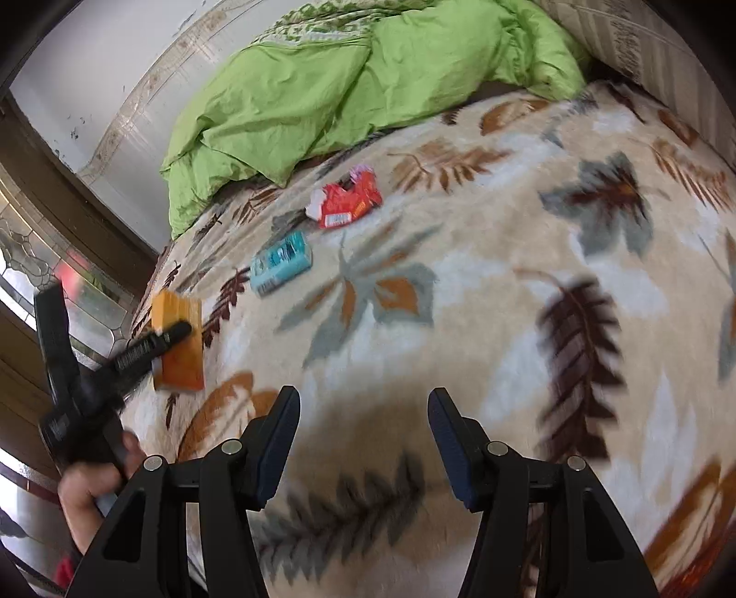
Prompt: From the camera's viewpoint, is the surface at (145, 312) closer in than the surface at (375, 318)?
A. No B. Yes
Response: A

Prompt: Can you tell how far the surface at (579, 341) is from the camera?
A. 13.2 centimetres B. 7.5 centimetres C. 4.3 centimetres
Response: A

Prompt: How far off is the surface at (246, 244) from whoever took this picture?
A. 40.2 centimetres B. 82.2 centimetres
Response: A

